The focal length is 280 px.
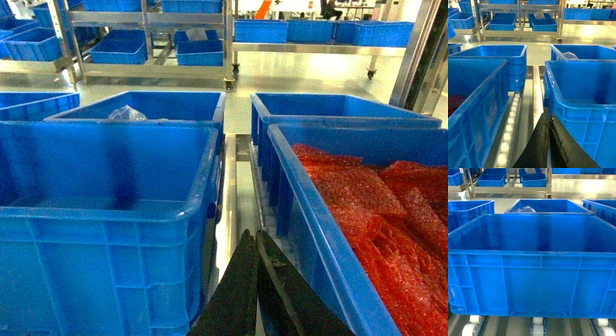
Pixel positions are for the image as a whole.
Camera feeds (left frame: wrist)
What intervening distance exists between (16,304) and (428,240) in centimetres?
45.7

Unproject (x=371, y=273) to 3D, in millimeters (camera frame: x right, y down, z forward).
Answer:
(130, 91, 254)

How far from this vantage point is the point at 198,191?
284 millimetres

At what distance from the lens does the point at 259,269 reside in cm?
8.1

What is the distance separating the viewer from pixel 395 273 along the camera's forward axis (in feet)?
0.809

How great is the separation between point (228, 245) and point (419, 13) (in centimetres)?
71.3

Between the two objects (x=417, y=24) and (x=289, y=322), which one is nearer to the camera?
(x=289, y=322)

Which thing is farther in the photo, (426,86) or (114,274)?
(426,86)

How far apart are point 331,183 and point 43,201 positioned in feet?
1.820

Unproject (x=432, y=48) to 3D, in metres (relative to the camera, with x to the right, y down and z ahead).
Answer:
(0.504, -0.311, 0.690)

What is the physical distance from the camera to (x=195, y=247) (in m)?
0.269

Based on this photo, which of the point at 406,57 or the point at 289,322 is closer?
the point at 289,322

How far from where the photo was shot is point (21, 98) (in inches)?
39.01

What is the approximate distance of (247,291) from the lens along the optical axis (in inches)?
2.71

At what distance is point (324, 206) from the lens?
9.55 inches

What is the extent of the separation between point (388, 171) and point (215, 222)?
30.3cm

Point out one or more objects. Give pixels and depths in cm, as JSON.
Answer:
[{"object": "box", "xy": [105, 232], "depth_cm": 23.1}]

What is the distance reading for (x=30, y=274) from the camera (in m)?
0.251
